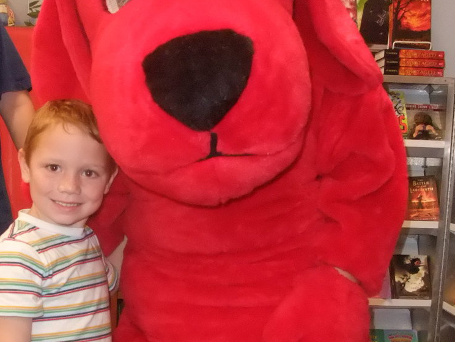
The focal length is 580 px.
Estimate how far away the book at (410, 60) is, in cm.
201.4
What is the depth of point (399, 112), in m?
2.133
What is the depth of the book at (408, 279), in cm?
216.0
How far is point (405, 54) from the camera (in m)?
2.010
